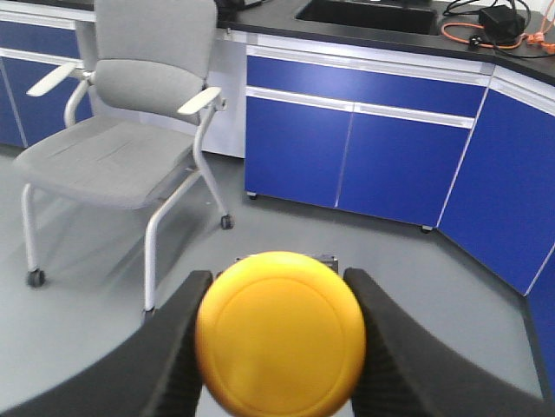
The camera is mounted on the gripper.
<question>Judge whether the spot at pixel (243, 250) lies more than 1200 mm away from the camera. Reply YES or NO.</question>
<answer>YES</answer>
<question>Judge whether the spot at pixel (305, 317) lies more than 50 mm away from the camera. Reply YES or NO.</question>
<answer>YES</answer>
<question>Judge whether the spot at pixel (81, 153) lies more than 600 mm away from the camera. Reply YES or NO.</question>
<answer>YES</answer>
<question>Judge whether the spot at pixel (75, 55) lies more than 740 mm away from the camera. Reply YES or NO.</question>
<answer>YES</answer>
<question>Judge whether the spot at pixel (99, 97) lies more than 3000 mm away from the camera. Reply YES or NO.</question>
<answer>NO</answer>
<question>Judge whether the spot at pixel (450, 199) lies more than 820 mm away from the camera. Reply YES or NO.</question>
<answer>YES</answer>
